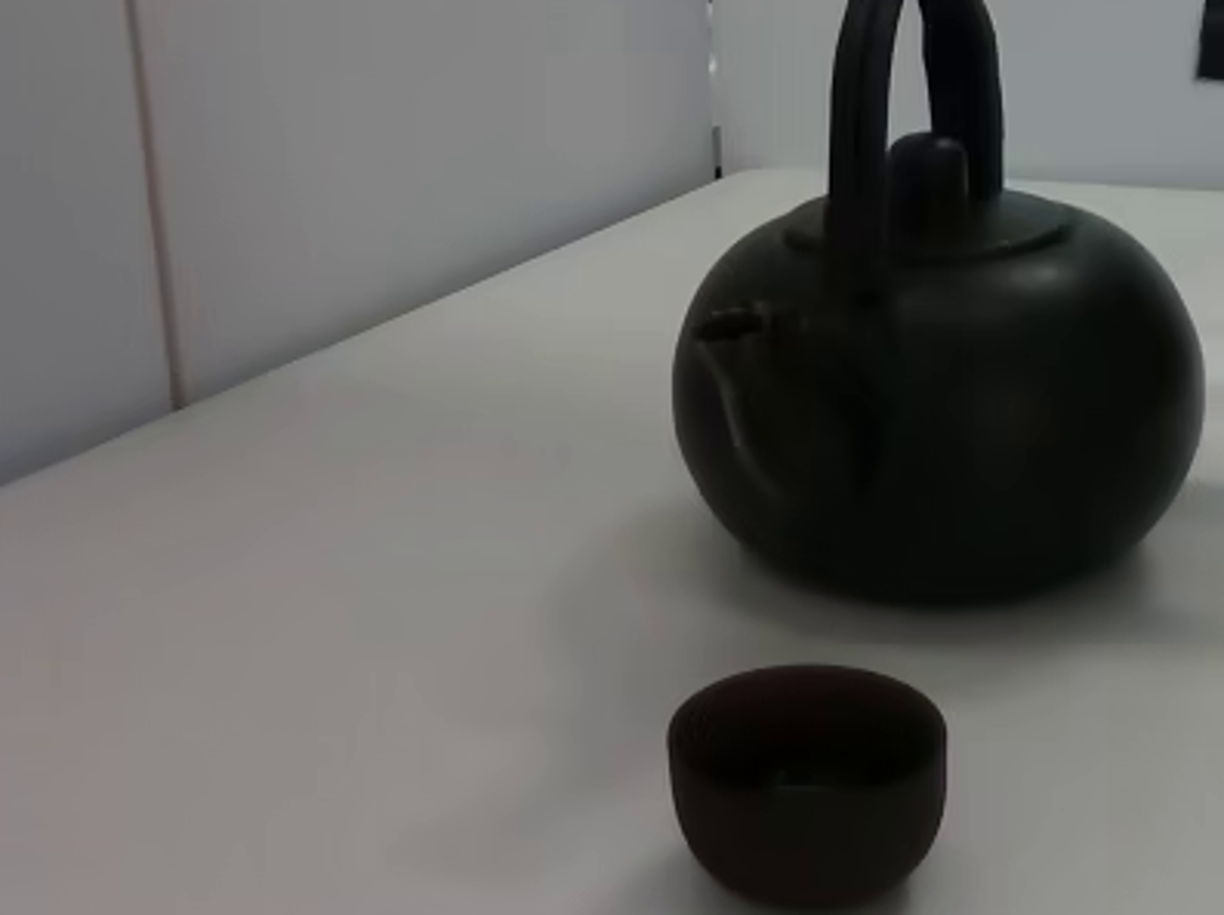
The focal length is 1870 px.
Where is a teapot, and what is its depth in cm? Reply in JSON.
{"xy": [941, 371], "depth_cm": 42.5}
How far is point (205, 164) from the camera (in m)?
0.658
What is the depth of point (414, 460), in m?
0.584
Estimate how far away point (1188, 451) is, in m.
0.460
